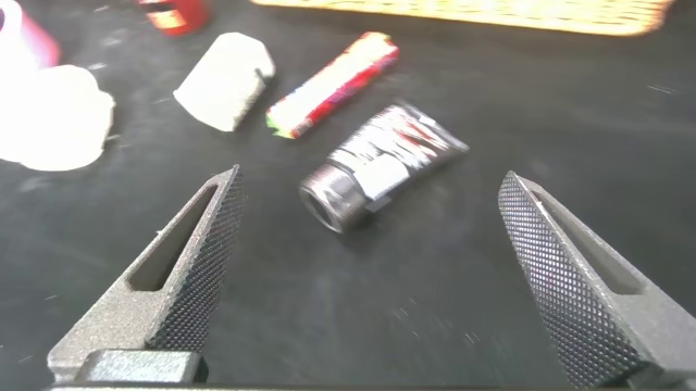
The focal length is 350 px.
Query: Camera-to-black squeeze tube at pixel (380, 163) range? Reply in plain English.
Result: The camera is separated from the black squeeze tube at pixel (380, 163) by 0.266 metres.
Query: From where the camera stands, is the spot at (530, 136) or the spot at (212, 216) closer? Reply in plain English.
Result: When the spot at (530, 136) and the spot at (212, 216) are compared by distance to the camera, the closer is the spot at (212, 216).
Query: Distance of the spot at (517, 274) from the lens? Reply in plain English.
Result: The camera is separated from the spot at (517, 274) by 0.256 metres.
